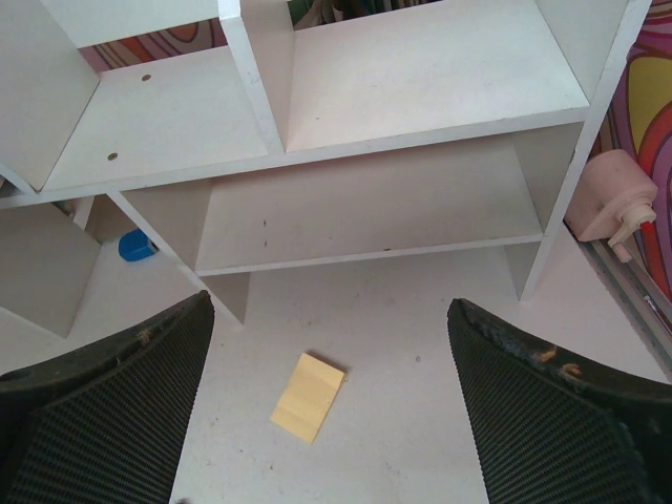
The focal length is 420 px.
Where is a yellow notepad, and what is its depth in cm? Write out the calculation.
Pixel: (307, 399)
Endpoints: (290, 432), (324, 363)
Size in pixels = sqrt((324 - 290)**2 + (432 - 363)**2) = 77 px
Physical size ~ 7.5 cm
Distance from the camera = focal length * physical size / size in pixels = 420 * 7.5 / 77 = 40.9 cm
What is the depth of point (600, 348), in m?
0.396
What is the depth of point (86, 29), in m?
0.334
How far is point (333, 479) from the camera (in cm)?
38.4
